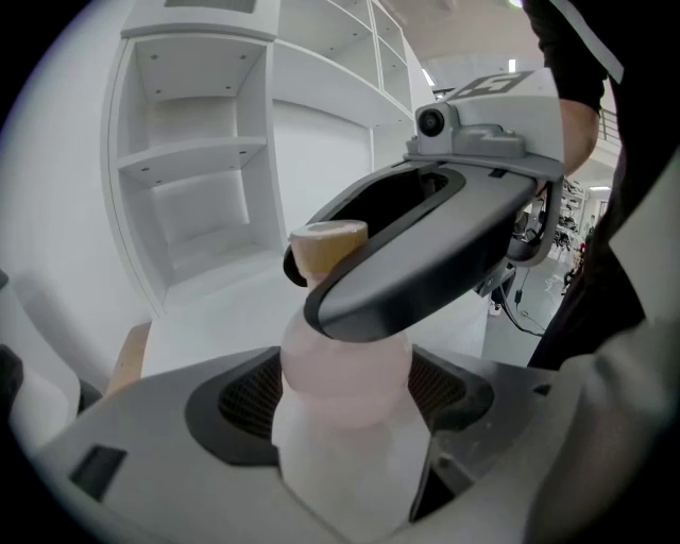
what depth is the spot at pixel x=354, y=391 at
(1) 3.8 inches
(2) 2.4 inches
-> 2
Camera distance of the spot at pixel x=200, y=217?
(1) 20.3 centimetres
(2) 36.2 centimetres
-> 2
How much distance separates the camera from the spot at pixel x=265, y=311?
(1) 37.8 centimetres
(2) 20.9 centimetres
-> 2
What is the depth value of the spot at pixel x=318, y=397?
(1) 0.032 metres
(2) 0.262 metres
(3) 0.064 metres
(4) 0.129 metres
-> 3
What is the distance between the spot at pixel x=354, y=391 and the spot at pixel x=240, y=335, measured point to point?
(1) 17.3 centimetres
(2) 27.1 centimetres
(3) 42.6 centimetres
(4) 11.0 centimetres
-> 1
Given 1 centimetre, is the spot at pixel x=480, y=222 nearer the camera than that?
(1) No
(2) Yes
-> 1
